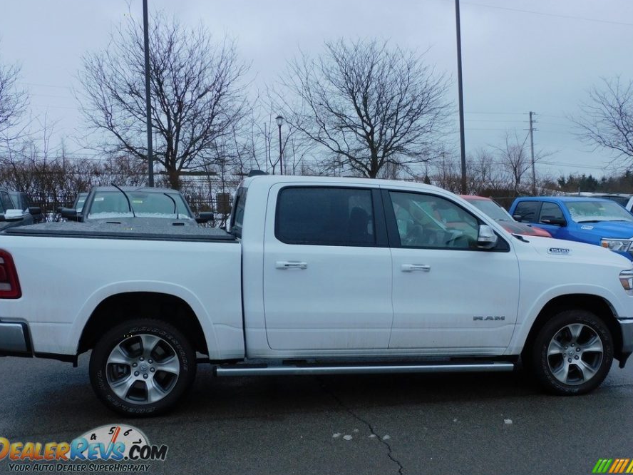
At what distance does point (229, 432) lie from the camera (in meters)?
4.46

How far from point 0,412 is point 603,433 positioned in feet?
15.6

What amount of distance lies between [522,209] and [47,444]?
12049mm

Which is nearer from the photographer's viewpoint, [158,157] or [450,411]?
[450,411]

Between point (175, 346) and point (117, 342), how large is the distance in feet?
1.43

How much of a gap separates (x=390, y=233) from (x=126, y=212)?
6.45 meters

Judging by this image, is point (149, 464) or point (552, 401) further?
point (552, 401)

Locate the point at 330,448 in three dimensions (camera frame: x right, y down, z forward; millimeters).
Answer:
(98, 1480, 4161)

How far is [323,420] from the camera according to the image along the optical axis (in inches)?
186

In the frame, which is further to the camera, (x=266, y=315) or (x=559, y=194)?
(x=559, y=194)

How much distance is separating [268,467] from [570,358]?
292 centimetres

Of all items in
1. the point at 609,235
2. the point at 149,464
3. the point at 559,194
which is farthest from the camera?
the point at 559,194

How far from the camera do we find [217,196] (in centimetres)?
1869

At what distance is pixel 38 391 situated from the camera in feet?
17.8

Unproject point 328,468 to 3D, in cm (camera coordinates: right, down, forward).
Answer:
(8, 150, 384)

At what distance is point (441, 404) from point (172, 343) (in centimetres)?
234

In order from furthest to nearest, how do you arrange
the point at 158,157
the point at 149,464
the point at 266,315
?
the point at 158,157 → the point at 266,315 → the point at 149,464

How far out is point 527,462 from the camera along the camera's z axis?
3.91m

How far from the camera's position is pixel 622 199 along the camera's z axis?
19592 millimetres

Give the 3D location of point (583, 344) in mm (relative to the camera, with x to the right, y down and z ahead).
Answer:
(2370, 952, 5225)

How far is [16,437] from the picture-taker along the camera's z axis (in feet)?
14.2

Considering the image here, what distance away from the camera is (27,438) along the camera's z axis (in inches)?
171

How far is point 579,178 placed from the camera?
137ft
